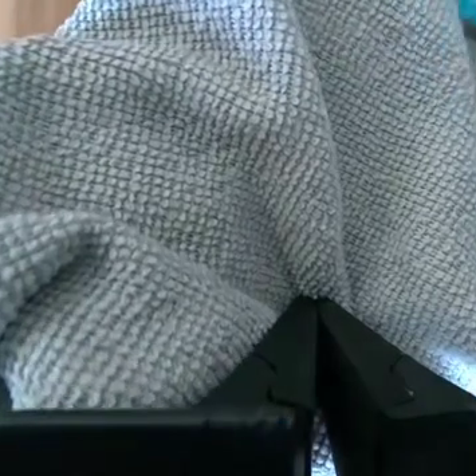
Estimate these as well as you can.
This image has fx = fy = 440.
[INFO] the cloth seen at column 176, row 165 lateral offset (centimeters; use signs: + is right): -3
